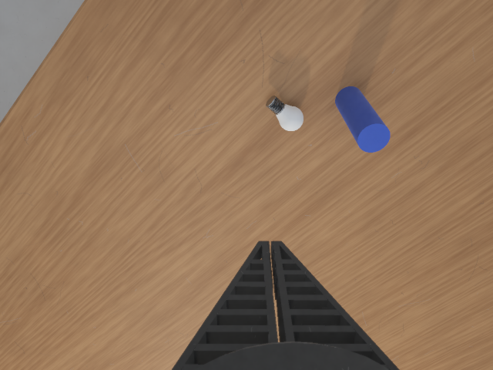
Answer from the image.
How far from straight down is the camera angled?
about 35°

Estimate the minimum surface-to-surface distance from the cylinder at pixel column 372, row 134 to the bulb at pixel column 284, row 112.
about 30 millimetres

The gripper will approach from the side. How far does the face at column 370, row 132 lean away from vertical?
about 90°

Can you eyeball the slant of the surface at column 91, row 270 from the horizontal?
about 0°

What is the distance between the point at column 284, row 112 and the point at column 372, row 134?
about 80 millimetres

